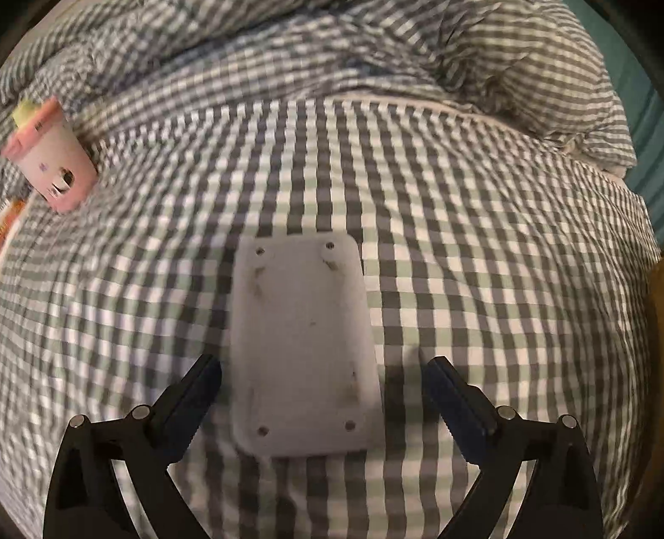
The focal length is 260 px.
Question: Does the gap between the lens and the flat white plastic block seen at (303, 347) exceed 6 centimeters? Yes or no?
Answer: yes

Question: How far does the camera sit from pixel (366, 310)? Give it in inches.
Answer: That's 4.7 inches.

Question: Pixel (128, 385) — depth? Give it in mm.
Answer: About 105 millimeters from the camera.

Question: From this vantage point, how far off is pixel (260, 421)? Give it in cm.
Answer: Pixel (260, 421) sits about 9.7 centimeters away.

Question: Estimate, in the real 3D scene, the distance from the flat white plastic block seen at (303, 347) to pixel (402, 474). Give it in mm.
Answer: I'd say 80 millimeters.

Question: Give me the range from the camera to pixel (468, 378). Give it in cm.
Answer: Maybe 11.7 centimeters.

